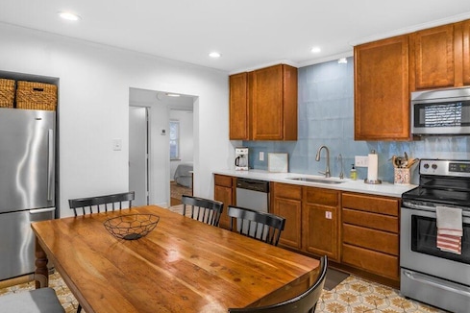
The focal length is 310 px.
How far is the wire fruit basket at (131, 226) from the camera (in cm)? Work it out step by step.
Opposite edges: (103, 224), (157, 224)
Real size ≈ 37.1 cm
Size in pixels = 157 - 103 = 54 px
Depth = focal length · real size / size in pixels = 310 · 37.1 / 54 = 213.0 cm
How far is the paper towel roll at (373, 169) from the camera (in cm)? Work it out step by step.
Opposite edges: (372, 152), (372, 182)
Real size ≈ 32.3 cm
Size in pixels = 182 - 152 = 30 px
Depth = focal length · real size / size in pixels = 310 · 32.3 / 30 = 333.8 cm
